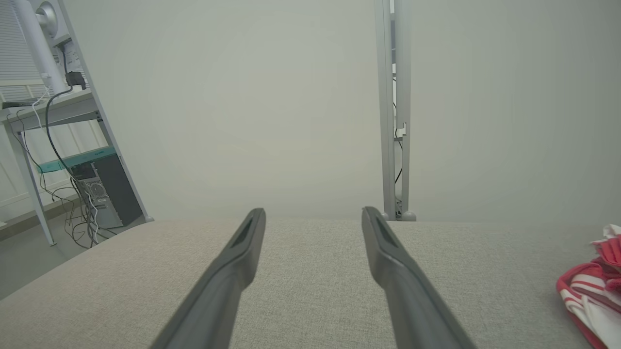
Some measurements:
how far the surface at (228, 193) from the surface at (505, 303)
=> Close to 80 centimetres.
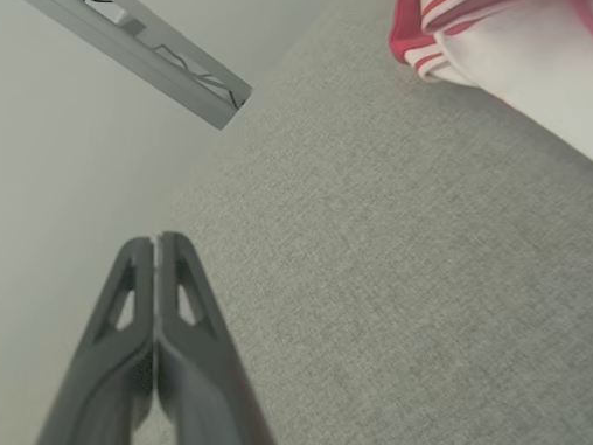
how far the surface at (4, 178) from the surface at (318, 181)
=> Close to 57 centimetres.
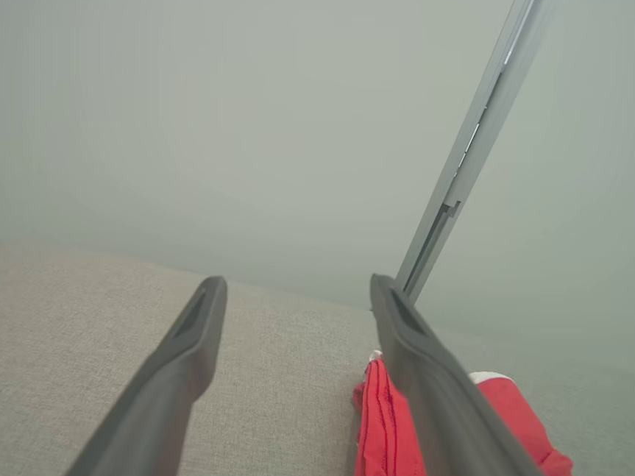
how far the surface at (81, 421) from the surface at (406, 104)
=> Close to 67 centimetres.
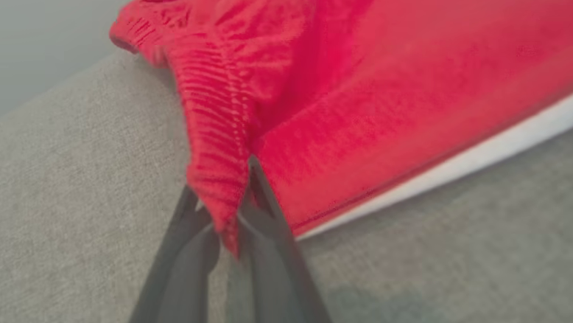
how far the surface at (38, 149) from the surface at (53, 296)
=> Close to 8 centimetres.
